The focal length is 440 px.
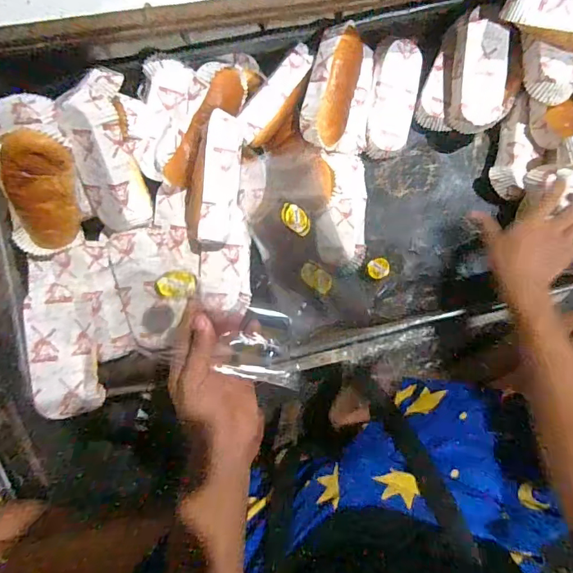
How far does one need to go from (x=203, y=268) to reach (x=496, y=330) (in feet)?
1.155

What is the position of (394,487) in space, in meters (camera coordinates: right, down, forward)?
(0.108, 0.195, 0.444)

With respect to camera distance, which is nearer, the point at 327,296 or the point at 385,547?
the point at 385,547

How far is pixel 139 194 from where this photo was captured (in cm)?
49.9

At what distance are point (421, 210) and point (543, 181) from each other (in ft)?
0.496

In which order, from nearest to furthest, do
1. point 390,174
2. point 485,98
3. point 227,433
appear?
point 227,433, point 485,98, point 390,174

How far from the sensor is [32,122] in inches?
18.10

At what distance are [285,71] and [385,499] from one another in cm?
46.4

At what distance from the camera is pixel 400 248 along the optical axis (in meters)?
0.569

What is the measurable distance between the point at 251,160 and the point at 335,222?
0.127 metres

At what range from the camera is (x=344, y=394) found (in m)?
0.624

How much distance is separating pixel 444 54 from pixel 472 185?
0.171 m

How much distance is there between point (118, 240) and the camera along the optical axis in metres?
0.502

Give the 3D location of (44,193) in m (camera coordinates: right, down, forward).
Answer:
(-0.250, -0.100, 0.485)

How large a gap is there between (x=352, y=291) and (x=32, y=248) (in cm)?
37.1

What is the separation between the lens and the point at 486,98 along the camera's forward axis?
48.6 cm

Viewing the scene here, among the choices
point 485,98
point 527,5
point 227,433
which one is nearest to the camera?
point 227,433

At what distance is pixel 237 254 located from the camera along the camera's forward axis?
545mm

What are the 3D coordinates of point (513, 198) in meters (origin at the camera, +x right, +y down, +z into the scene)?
(0.285, -0.112, 0.518)

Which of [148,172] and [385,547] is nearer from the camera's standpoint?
[385,547]

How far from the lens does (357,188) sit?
20.99 inches

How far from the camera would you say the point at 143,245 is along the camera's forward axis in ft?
1.669
